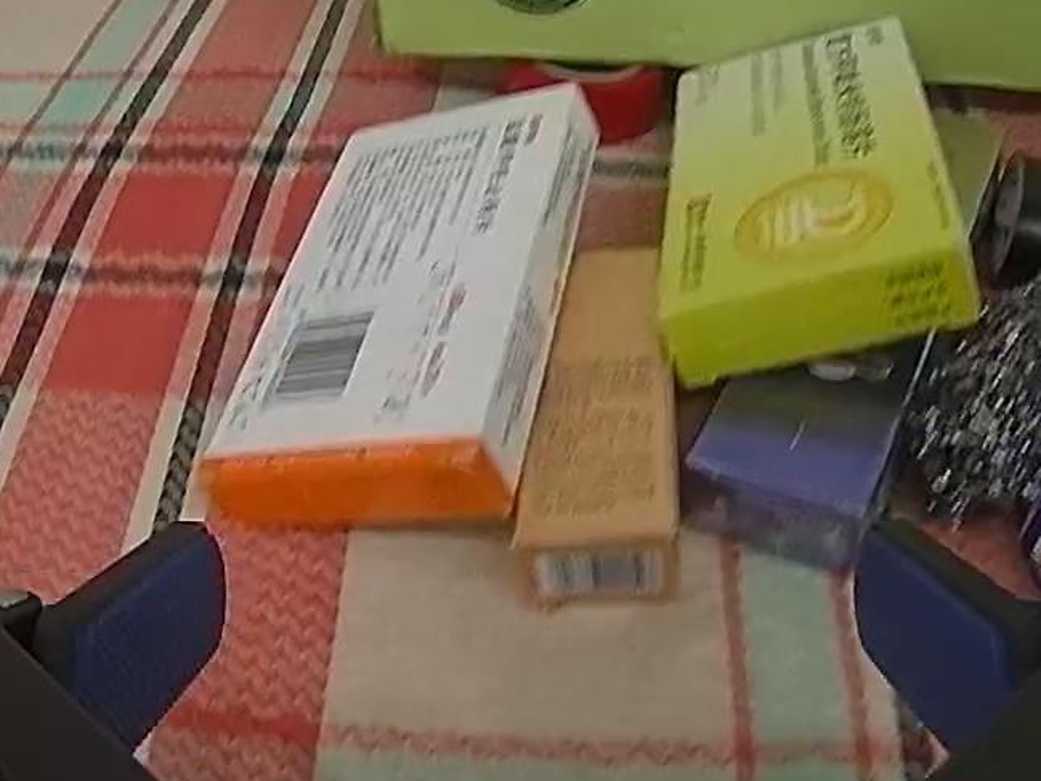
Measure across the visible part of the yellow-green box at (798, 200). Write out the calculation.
Actual size ~ 6.5 cm
Endpoints: (664, 231), (947, 166)
Size in the image = sqrt((947 - 664)**2 + (231 - 166)**2) = 290 px
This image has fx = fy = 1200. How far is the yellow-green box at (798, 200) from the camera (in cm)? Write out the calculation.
Distance = focal length * actual size / size in the image = 1200 * 6.5 / 290 = 26.9 cm
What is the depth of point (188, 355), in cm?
28.1
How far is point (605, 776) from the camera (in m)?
0.20
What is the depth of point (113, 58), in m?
0.37
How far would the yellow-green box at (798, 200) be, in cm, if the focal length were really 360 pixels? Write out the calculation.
Distance = focal length * actual size / size in the image = 360 * 6.5 / 290 = 8.1 cm
